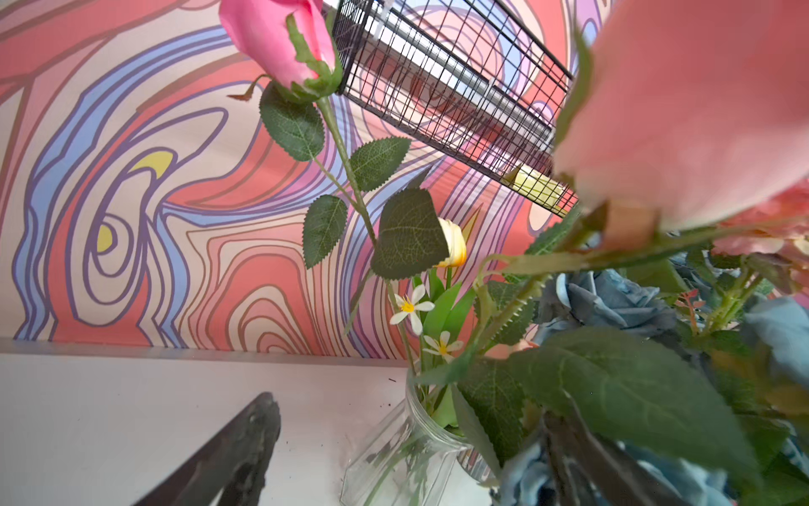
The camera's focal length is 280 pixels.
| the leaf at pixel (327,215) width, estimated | 1.0 inches |
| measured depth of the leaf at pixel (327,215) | 7.6 inches |
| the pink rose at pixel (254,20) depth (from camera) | 5.4 inches |
